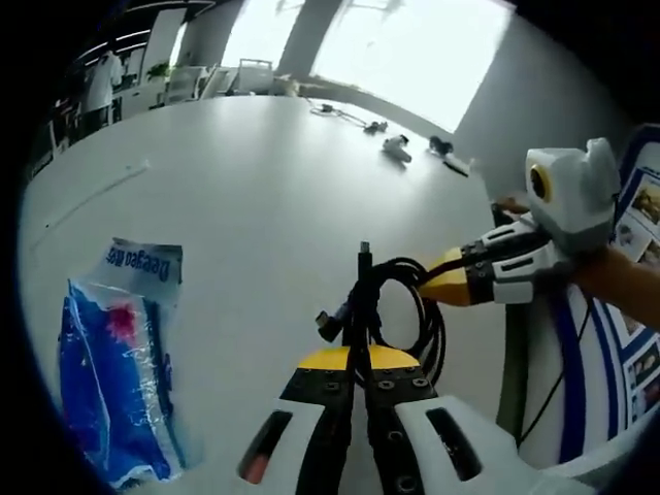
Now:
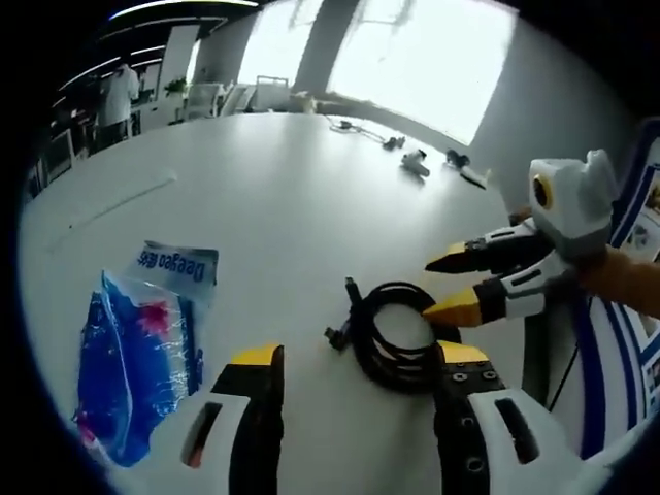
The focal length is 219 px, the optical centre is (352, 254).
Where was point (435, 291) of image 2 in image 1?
hidden
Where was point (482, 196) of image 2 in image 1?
[464, 184]
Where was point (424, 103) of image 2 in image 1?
[410, 90]
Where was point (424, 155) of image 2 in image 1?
[406, 140]
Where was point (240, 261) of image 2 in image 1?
[209, 255]
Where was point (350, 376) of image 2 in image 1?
hidden
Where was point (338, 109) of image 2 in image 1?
[321, 93]
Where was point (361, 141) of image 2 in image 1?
[342, 125]
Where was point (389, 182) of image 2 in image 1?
[369, 167]
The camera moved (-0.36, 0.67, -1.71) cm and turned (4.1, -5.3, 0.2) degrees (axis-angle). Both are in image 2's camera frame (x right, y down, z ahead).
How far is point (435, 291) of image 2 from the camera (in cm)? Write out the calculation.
Same point in image 1: hidden, so can't triangulate
Depth: about 24.8 cm
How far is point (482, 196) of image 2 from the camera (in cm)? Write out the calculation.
Same point in image 1: (464, 184)
Lens distortion: too large to triangulate
Depth: about 73.6 cm
